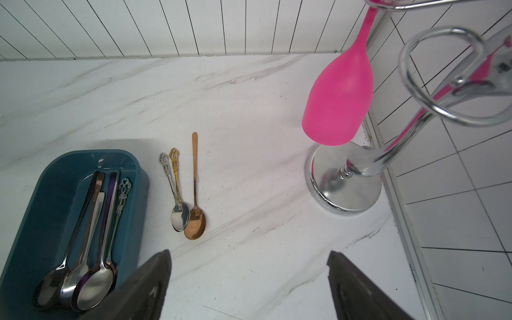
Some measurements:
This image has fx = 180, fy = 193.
<question>If the copper spoon @ [194, 230] were pulled directly toward the long silver spoon @ [45, 297], would it move to the right or left in the image?
A. right B. left</question>
<answer>B</answer>
<question>Coming at the long silver spoon @ [45, 297] from the side nearest the gripper: is that from the right or left in the image?
A. left B. right</question>
<answer>B</answer>
<question>Should the operator aim the camera further left or right to frame the dark teal storage box @ [48, 221] in the middle?
A. right B. left</question>
<answer>B</answer>
